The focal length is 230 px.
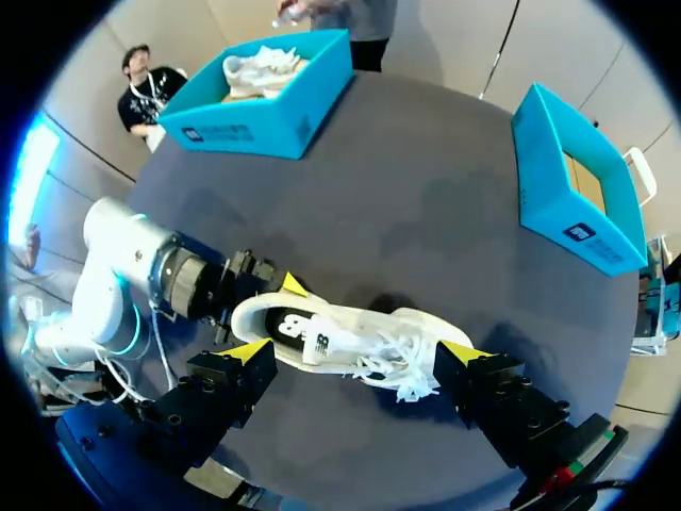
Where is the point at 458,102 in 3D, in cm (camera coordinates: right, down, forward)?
(23.6, -36.8, 38.2)

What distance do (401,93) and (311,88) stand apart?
0.737 feet

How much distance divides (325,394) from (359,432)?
3.34 inches

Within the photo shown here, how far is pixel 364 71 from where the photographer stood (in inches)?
16.49

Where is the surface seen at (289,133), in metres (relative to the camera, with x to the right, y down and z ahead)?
(-0.104, -0.202, 0.302)

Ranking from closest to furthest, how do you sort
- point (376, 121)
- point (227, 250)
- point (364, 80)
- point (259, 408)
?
point (259, 408) < point (227, 250) < point (376, 121) < point (364, 80)

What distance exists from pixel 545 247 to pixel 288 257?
453 mm

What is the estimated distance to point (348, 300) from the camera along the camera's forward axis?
1.018 feet

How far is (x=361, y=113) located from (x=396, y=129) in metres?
0.083

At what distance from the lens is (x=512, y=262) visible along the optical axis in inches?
12.02

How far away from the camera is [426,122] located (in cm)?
36.8

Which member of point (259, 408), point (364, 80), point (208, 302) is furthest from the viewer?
point (364, 80)

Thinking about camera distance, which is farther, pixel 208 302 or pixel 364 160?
pixel 364 160

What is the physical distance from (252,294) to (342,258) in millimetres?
136

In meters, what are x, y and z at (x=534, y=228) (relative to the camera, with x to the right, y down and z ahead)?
(0.316, -0.059, 0.300)

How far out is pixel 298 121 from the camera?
0.303 meters

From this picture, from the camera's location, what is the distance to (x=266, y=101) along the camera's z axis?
230mm

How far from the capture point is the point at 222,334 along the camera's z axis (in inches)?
9.53

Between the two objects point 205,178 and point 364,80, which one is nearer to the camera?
point 205,178

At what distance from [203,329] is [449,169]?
512 mm

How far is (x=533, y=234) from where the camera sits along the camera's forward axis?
0.311m

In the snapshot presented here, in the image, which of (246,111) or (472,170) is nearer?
(246,111)

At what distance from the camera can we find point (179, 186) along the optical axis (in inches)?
14.97
